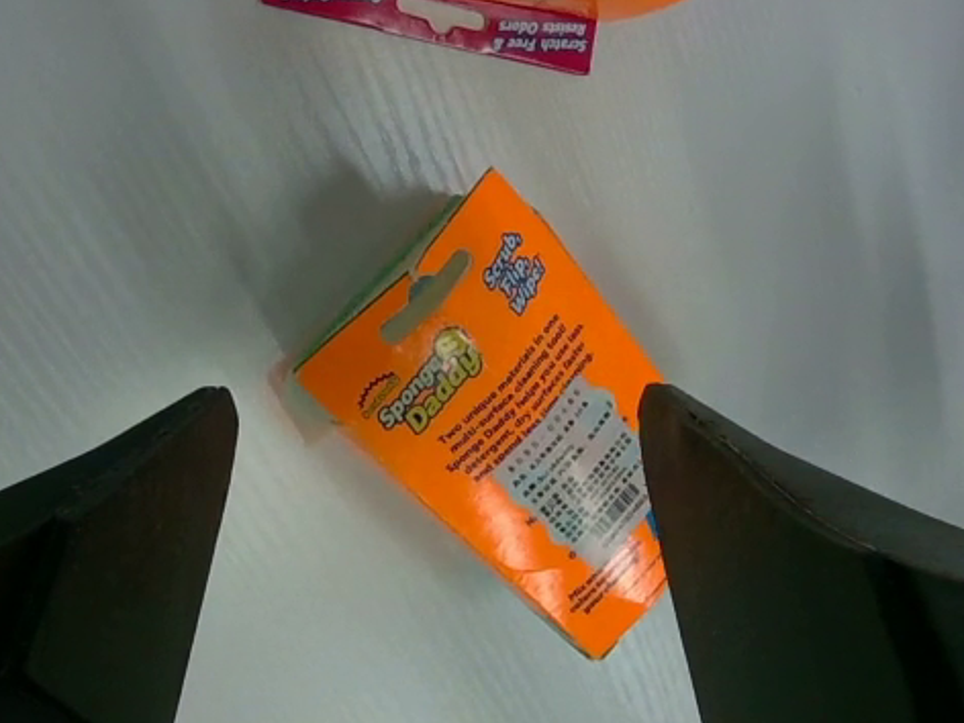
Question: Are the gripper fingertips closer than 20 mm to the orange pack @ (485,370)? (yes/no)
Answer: no

